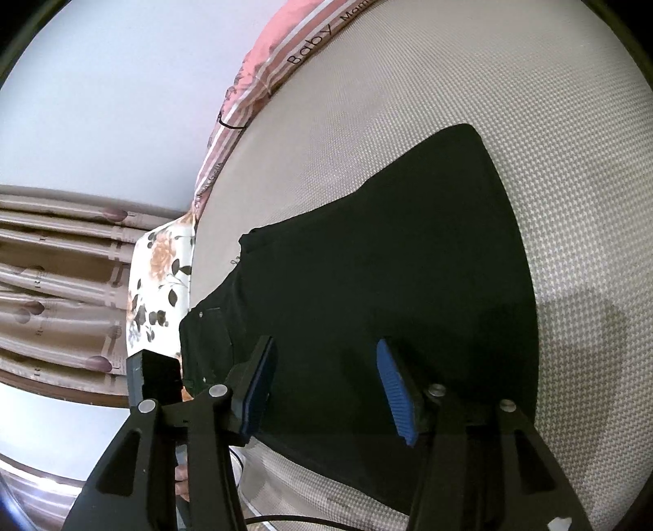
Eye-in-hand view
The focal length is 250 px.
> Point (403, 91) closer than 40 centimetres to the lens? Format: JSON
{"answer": true}
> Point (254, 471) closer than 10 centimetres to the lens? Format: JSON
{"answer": false}
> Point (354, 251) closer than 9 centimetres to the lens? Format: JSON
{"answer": false}
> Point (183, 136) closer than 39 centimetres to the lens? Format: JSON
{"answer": false}
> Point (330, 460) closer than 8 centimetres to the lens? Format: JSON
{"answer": false}
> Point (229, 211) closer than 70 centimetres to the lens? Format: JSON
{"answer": true}
